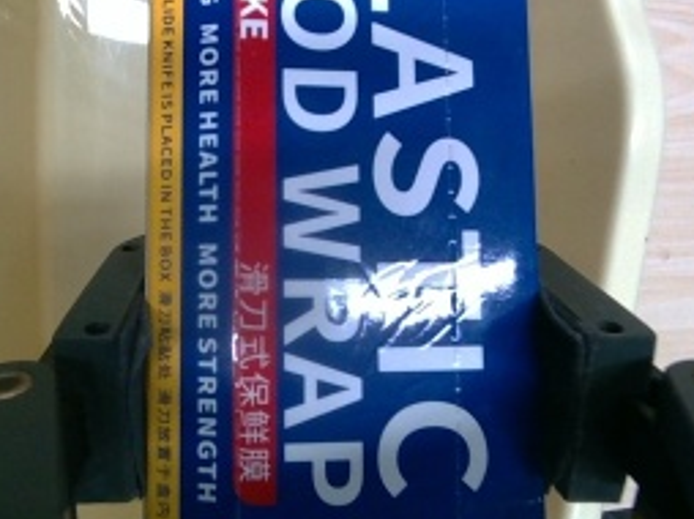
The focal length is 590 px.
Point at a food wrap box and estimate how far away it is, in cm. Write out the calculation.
Pixel: (342, 279)
Edges: (148, 237), (534, 237)
Apparent size = 534 - 148 = 386 px
True size ≈ 5.3 cm
Distance = focal length × true size / apparent size = 590 × 5.3 / 386 = 8.1 cm
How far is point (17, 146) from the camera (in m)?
0.222
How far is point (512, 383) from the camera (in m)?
0.080
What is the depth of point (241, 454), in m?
0.077
